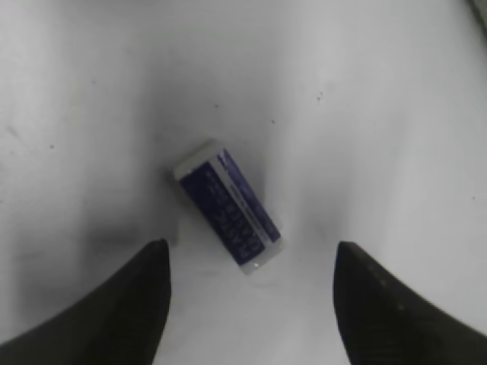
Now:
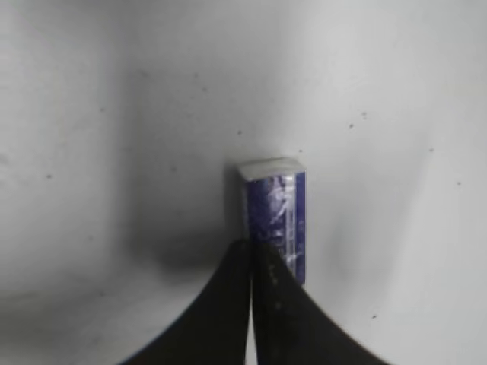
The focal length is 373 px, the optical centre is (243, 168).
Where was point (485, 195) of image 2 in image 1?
[451, 157]
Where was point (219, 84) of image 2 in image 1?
[194, 58]
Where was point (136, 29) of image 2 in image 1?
[119, 12]
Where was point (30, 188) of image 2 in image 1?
[37, 153]
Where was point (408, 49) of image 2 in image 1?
[362, 22]
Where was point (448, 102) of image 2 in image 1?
[405, 69]
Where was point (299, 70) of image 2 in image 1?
[264, 44]
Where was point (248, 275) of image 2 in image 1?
on the gripper
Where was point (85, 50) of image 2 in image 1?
[77, 32]
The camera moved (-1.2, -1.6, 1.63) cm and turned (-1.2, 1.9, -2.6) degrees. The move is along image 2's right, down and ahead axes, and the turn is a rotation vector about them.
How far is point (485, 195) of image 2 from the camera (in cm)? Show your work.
Match in image 1: (451, 157)
Lens distortion: small
Without the rotation = (451, 157) rotated by (1.2, -1.9, 2.6) degrees = (436, 158)
Disparity in x = 436 - 485 = -49 px
Pixels from centre = 436 - 243 = 193 px
Depth = (focal length * move right - pixels from centre * move ahead) / disparity = (373 * (-1.2) - 193 * 1.63) / (-49) = (-447.6 - 314.59) / (-49) = -762.19 / (-49) = 15.6 cm
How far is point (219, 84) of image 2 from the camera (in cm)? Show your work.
Match in image 1: (194, 58)
Lens distortion: small
Without the rotation = (194, 58) rotated by (1.2, -1.9, 2.6) degrees = (186, 46)
Disparity in y = 46 - 84 = -38 px
Pixels from centre = 46 - 168 = -122 px
Depth = (focal length * move down - pixels from centre * move ahead) / disparity = (373 * (-1.6) - (-122) * 1.63) / (-38) = (-596.8 - (-198.86)) / (-38) = -397.94 / (-38) = 10.5 cm
